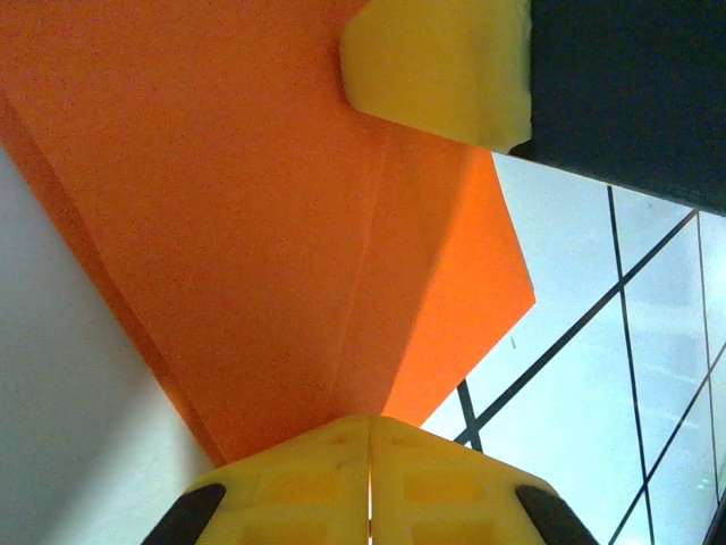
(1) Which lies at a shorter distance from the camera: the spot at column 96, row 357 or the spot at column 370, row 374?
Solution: spot at column 96, row 357
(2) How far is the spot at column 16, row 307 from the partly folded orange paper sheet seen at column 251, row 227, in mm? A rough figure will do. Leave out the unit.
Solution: 35
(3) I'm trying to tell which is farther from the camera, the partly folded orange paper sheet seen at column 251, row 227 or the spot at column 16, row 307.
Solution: partly folded orange paper sheet seen at column 251, row 227
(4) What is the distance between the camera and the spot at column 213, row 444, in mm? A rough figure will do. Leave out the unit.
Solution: 77
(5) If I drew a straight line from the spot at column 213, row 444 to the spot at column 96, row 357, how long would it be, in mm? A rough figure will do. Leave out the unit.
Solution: 25
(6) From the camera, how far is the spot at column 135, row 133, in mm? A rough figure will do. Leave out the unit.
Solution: 66
